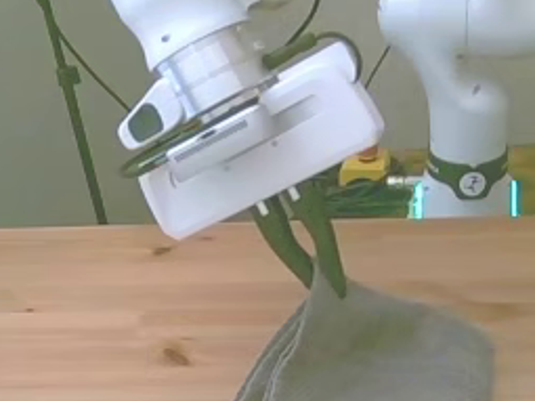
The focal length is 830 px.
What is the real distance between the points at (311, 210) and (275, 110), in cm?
8.4
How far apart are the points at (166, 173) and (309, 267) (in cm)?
13.9
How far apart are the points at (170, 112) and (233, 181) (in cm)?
7.2
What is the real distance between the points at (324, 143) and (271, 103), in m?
0.050
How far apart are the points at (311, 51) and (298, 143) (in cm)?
6.9
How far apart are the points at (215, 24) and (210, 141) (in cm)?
9.2
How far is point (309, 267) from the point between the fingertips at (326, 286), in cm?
2.1
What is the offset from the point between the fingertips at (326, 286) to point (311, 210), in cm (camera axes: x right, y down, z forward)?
-1.1, -6.0, -3.2
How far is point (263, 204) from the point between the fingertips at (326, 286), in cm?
8.7
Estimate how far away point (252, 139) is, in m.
0.643
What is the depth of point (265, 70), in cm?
62.6
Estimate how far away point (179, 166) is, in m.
0.664
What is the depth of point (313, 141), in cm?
63.2
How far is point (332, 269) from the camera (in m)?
0.673
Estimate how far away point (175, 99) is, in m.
0.619
